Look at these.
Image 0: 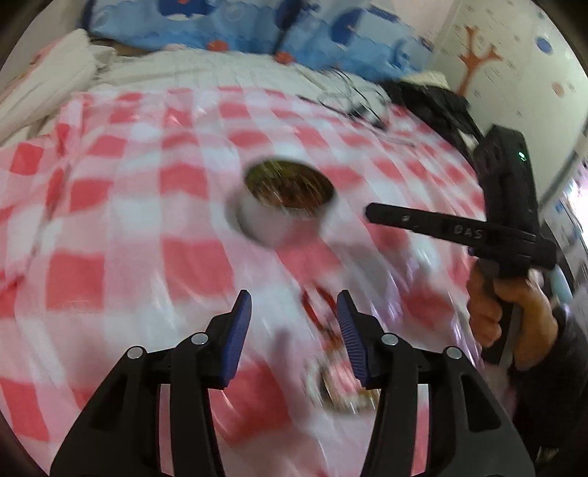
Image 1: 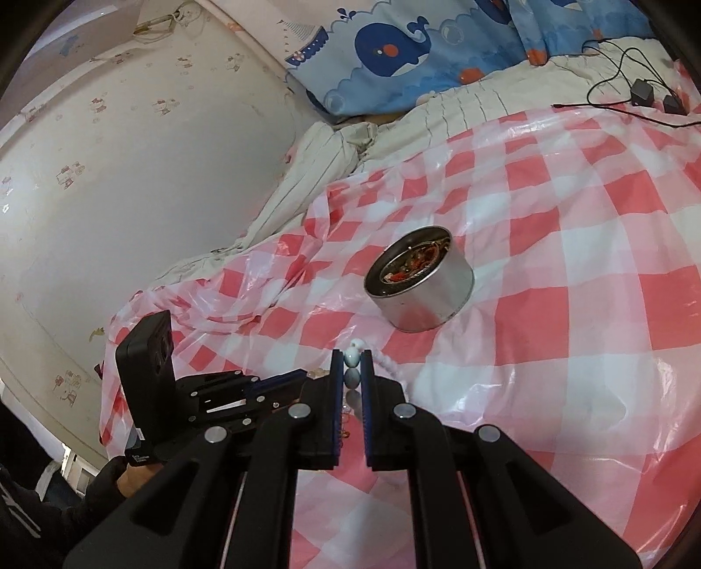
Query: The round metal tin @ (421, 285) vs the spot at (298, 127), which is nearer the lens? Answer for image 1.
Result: round metal tin @ (421, 285)
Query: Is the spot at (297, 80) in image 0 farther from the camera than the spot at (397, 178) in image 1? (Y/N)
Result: Y.
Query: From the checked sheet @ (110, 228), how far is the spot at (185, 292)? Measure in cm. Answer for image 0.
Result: 9.4
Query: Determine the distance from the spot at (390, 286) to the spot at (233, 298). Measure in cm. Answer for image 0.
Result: 16.0
